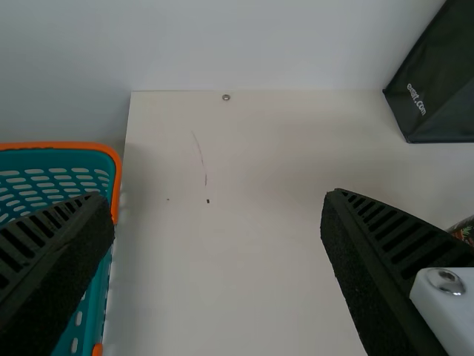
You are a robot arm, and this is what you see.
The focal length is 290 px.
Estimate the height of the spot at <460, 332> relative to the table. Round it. It's 33 centimeters up.
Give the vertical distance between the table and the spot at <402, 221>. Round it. It's 31 centimeters up.
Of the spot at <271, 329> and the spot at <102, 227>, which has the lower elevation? It's the spot at <271, 329>.
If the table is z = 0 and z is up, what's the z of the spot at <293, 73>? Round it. It's 4 centimeters up.
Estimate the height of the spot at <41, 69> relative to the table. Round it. Its height is 5 centimeters.
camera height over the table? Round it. It's 39 centimeters up.
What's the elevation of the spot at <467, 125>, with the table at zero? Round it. It's 4 centimeters up.
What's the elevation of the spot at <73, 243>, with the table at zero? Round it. Its height is 30 centimeters.
